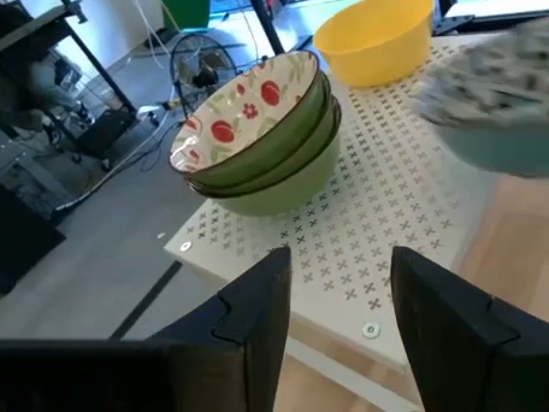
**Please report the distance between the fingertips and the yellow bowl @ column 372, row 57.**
28.2cm

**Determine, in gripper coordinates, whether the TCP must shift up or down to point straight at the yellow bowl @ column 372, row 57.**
up

